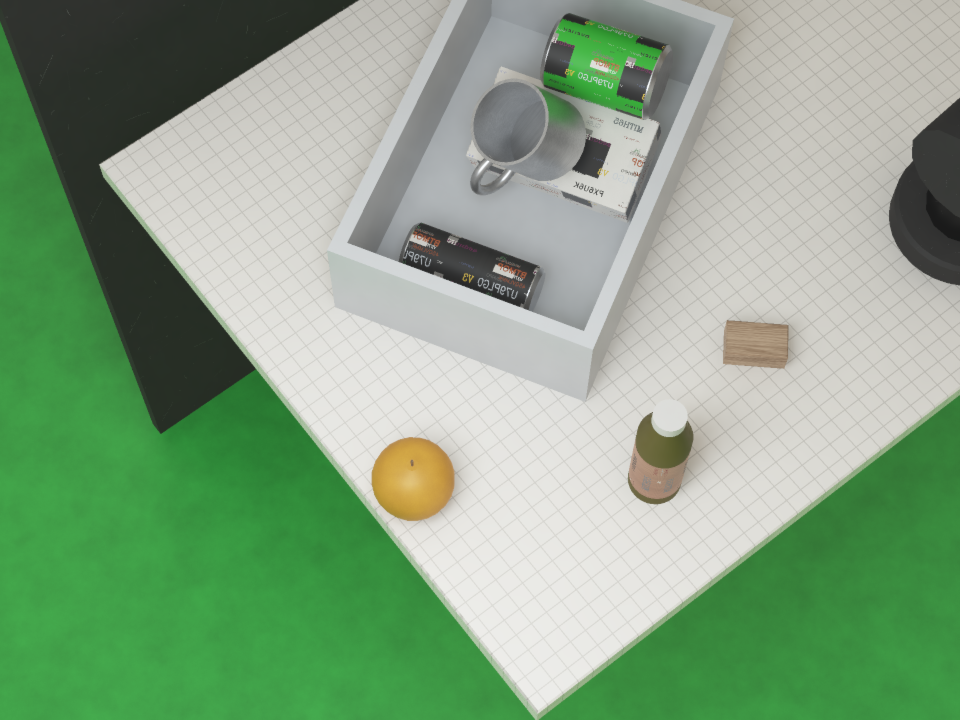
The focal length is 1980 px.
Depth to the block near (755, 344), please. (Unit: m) 1.88
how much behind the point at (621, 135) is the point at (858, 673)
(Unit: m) 0.80
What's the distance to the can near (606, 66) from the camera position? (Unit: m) 1.85
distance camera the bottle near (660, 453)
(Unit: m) 1.73
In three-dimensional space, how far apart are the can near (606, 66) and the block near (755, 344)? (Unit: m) 0.30
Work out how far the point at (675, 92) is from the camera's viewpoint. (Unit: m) 2.02
